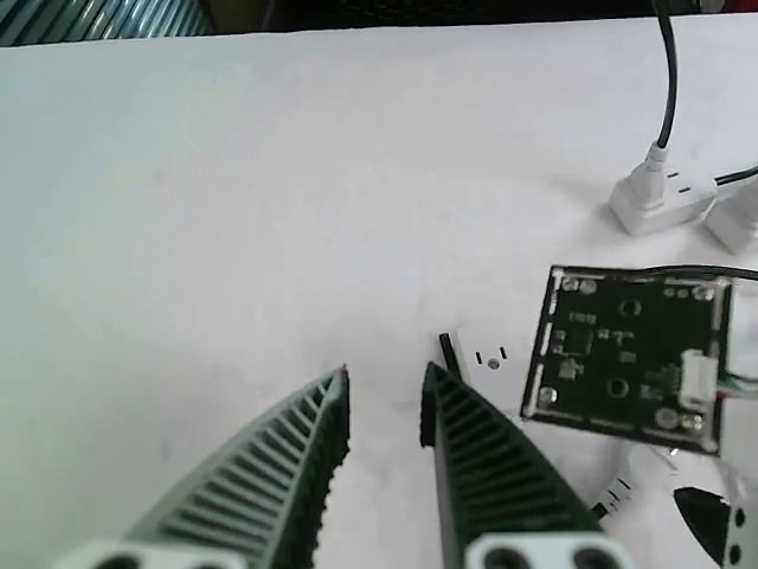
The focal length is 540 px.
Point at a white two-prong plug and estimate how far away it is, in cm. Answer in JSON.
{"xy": [656, 198], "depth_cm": 26.3}
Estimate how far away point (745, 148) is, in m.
0.29
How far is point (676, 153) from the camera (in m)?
0.29
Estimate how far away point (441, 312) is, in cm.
26.5
